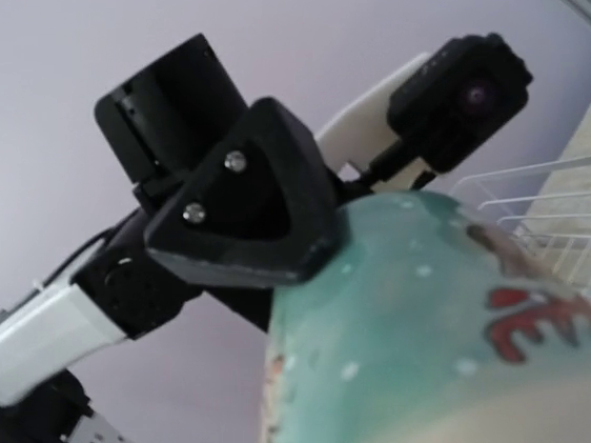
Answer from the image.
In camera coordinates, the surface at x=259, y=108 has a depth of 0.169 m.
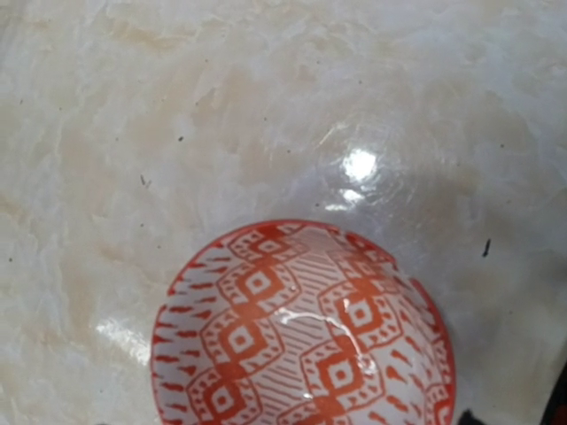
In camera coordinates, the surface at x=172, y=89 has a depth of 0.249 m.
